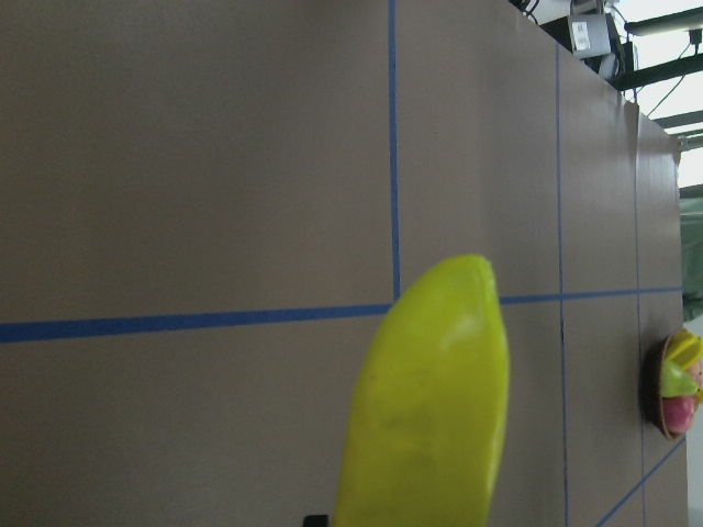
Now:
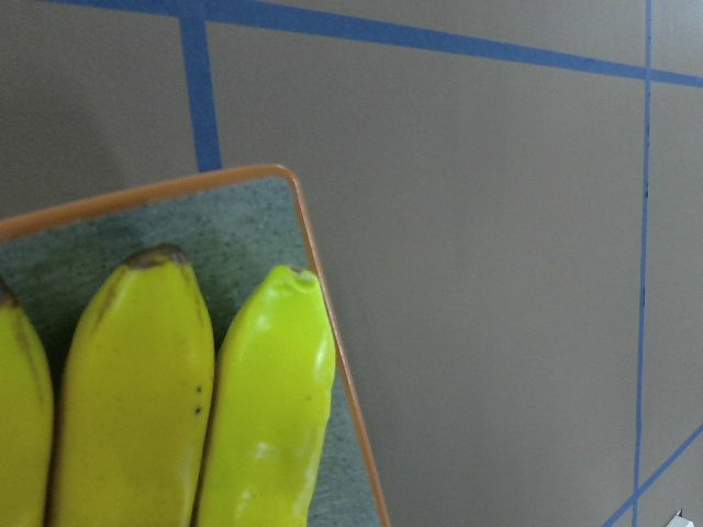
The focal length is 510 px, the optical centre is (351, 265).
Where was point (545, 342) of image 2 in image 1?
out of view
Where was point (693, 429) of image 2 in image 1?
out of view
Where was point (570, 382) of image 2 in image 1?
out of view
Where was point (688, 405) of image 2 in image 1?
out of view
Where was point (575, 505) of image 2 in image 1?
out of view
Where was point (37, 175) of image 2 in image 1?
out of view
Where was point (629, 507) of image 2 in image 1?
out of view
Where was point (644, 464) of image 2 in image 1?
out of view
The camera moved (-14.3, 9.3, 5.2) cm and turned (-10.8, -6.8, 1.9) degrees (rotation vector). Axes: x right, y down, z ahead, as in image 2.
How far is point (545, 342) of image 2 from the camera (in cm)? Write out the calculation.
Same point in image 1: out of view, so can't triangulate
Depth ~ 37.0 cm
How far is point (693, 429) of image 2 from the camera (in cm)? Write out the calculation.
Same point in image 1: out of view, so can't triangulate
Depth ~ 60.3 cm
